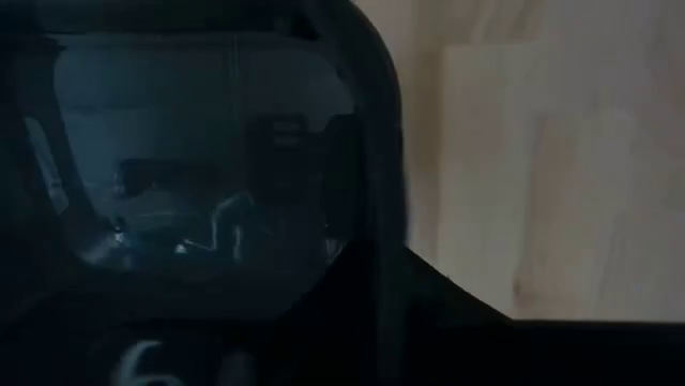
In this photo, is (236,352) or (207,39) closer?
(236,352)

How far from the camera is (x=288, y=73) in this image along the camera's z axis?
16.7cm

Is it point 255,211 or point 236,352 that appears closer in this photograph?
point 236,352

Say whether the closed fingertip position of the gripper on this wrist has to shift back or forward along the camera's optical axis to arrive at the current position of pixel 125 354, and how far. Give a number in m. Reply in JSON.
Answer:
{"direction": "back", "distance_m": 0.076}

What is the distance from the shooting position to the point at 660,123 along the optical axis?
0.154 metres

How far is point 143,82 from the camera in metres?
0.169

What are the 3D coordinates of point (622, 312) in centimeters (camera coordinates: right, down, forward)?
(15.0, 6.3, 18.5)

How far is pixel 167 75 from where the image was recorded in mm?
168

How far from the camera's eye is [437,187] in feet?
0.575

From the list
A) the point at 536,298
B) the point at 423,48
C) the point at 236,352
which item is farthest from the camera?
the point at 536,298

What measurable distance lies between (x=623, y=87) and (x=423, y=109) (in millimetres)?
87

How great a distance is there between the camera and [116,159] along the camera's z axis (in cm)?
17.9

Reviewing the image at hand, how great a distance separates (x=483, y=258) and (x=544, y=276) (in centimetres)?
3.4

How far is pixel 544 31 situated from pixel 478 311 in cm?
13.9

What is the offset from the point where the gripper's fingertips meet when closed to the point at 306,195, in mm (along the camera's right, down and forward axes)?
(-30, -19, 69)

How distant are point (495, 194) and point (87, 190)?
0.699 ft

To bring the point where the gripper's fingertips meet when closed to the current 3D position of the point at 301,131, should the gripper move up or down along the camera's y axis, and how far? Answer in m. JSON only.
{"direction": "up", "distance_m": 0.051}

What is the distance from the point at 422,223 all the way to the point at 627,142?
0.331 ft

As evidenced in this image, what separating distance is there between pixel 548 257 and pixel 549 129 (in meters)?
0.067

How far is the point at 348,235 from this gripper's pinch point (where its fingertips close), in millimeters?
73

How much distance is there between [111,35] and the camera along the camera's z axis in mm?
165

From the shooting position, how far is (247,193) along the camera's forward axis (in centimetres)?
18.0

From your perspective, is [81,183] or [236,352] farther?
[81,183]

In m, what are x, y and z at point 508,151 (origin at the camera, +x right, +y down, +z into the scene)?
(0.079, -0.021, 0.166)

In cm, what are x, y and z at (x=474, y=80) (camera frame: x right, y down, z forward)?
(5.9, -5.2, 15.7)

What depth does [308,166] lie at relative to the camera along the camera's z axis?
0.578ft

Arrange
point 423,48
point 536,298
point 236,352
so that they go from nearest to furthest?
point 236,352, point 423,48, point 536,298
